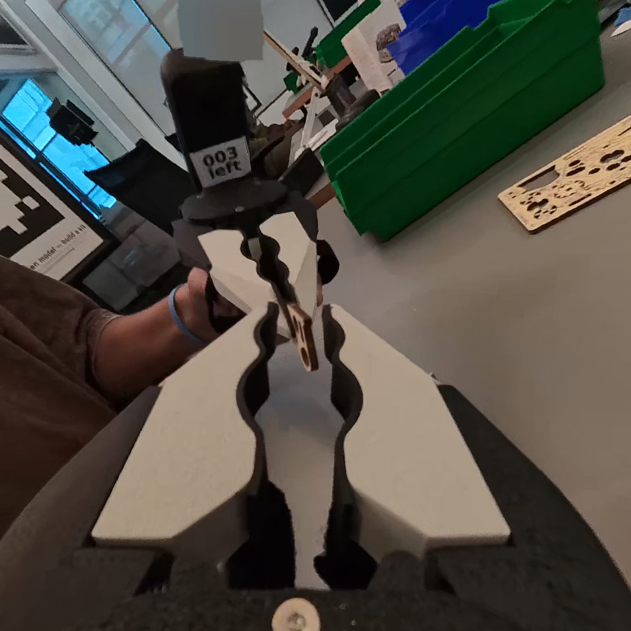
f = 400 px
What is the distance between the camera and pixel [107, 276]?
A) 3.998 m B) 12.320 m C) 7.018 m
A
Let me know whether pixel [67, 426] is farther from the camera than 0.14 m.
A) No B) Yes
B
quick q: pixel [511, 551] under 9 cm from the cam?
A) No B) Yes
B
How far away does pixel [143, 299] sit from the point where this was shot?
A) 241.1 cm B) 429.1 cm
B
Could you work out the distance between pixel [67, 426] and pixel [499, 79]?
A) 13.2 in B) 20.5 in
B
